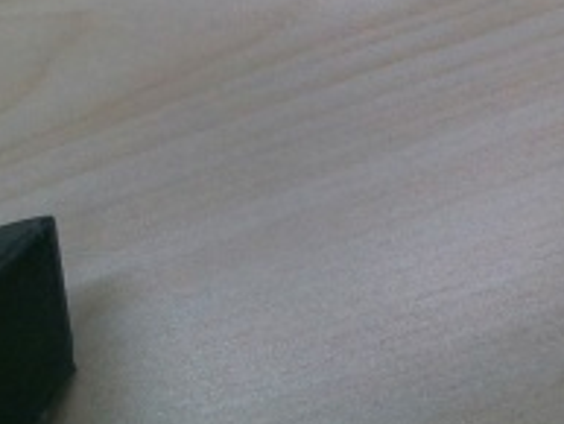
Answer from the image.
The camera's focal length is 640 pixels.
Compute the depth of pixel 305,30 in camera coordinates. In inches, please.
5.1 in
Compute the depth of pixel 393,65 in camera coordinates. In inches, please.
5.0 in
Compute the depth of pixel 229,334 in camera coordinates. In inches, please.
4.2 in
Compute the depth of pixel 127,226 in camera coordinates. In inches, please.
4.5 in
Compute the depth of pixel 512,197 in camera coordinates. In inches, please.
4.5 in
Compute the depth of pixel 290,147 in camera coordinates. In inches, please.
4.7 in
